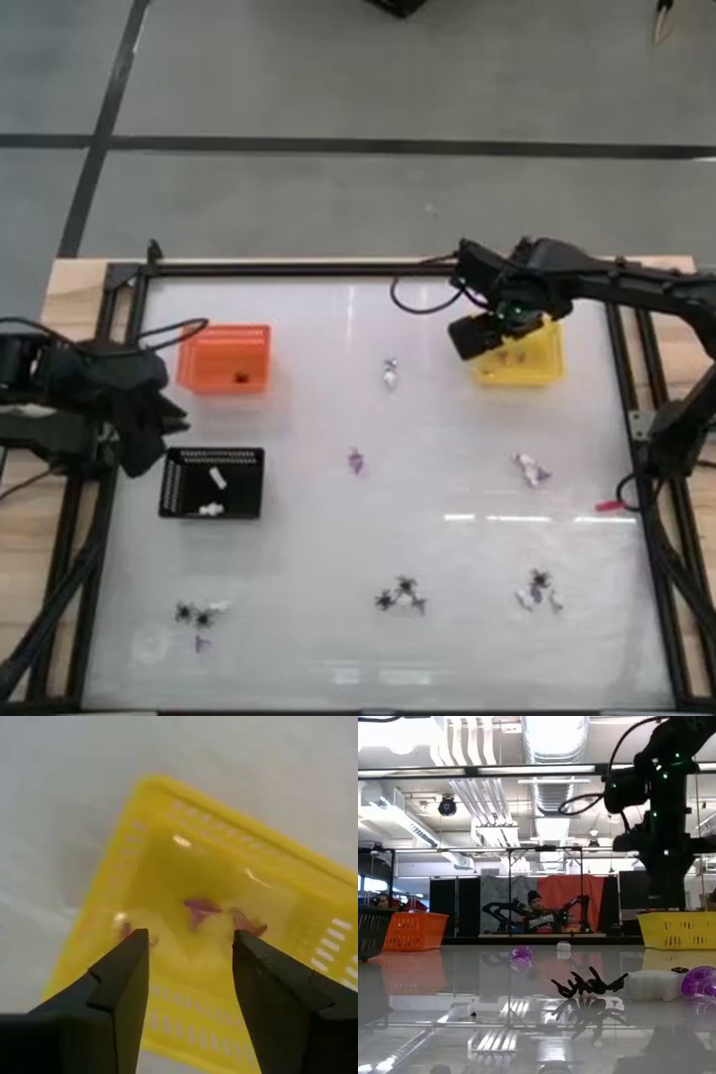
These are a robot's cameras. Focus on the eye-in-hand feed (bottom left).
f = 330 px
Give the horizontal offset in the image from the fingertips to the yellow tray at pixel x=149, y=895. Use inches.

0.8 inches to the left

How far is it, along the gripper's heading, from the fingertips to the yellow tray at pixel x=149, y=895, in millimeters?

Around 85 millimeters

